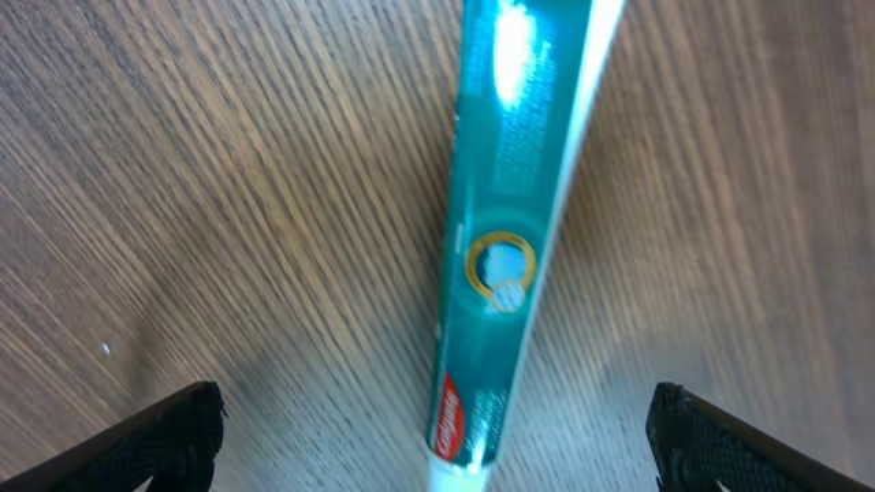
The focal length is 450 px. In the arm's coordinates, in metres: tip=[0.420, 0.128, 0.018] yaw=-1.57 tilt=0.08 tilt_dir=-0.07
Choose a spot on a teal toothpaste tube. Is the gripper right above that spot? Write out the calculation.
Teal toothpaste tube: at (536, 41)
Spot straight below the gripper: (433, 366)
Gap right in the picture ≈ 0.019 m
Gap up in the picture ≈ 0.072 m
Picture right, in the arm's axes = (cos(yaw), sin(yaw)) = (cos(-1.57), sin(-1.57)) = (0.001, -1.000)
Picture up, in the arm's axes = (-sin(yaw), cos(yaw)) = (1.000, 0.001)
Move = gap right * picture right + gap up * picture up = 0.019 * (0.001, -1.000) + 0.072 * (1.000, 0.001) = (0.072, -0.019) m
New position = tip + move = (0.420, 0.128) + (0.072, -0.019) = (0.492, 0.109) m
Length of the move = sqrt(0.072^2 + (-0.019)^2) = 0.074 m
Lined up (within 0.02 m)? 0.074 >= 0.02, so no
